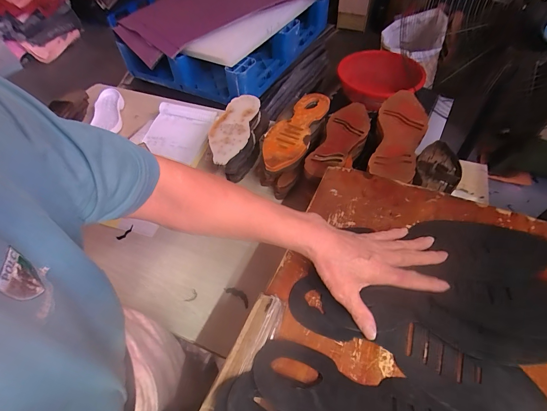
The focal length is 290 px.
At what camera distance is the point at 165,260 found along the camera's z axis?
0.657 metres

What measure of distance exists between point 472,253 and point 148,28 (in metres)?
1.178

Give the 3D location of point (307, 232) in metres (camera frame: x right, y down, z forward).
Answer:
(0.042, 0.033, 0.363)

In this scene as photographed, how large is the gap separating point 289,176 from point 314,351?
435 millimetres

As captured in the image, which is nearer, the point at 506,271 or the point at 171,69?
the point at 506,271

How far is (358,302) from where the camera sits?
359 millimetres

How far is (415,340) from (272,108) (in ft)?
3.804

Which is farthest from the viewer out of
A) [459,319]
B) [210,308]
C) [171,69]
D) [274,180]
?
[171,69]

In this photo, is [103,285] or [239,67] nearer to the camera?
[103,285]

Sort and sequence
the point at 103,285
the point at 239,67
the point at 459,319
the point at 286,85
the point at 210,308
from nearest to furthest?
the point at 103,285
the point at 459,319
the point at 210,308
the point at 239,67
the point at 286,85

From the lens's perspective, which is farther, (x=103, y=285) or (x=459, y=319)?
(x=459, y=319)

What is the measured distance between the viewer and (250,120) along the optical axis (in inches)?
31.31

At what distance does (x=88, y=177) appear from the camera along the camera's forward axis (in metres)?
0.270

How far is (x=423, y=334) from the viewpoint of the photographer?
352 mm

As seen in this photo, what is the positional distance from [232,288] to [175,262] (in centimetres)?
14.8

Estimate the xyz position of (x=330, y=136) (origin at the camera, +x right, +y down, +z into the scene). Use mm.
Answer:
(135, -161, 689)

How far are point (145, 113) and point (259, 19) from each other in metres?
0.558

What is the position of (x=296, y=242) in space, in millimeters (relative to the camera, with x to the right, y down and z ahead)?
(28, 45, 360)

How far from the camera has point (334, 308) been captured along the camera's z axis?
38.4 centimetres

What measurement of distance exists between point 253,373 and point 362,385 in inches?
4.90

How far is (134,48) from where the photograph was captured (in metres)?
1.079

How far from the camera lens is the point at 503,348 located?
0.328 m

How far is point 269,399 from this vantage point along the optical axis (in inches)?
12.07
